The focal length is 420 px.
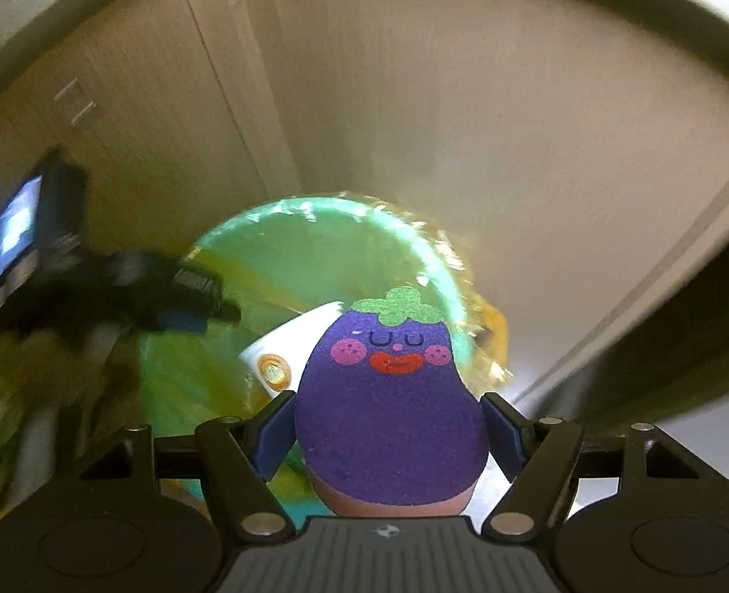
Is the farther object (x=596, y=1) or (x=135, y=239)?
(x=135, y=239)

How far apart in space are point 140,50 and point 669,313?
451mm

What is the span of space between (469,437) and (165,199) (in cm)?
35.1

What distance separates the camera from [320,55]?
286 millimetres

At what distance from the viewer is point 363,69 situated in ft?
0.90

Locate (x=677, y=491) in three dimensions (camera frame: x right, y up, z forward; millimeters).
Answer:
(54, -34, 52)

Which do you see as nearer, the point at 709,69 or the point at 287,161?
the point at 709,69

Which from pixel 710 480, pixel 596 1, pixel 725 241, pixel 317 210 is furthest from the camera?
pixel 317 210

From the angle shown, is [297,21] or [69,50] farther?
[297,21]

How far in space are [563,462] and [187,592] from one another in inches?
2.71

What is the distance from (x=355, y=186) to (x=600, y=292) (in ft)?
0.86

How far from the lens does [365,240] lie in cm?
42.2

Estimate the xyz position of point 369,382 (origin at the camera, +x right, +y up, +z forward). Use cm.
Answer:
(0.1, -2.4, 11.9)

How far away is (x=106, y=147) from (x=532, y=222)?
13.38 inches

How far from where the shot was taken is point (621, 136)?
185 millimetres

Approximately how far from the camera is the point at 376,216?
1.300 ft

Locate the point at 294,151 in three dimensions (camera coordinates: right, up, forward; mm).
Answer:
(-77, 157, 434)

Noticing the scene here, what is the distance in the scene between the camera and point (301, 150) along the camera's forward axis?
42.6 centimetres

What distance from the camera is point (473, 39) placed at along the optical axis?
0.650 feet

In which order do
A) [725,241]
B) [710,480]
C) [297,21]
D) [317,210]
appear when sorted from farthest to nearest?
[317,210] → [297,21] → [725,241] → [710,480]

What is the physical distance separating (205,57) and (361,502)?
1.142 feet

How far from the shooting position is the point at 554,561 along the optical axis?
46 mm

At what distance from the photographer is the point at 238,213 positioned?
0.45 meters
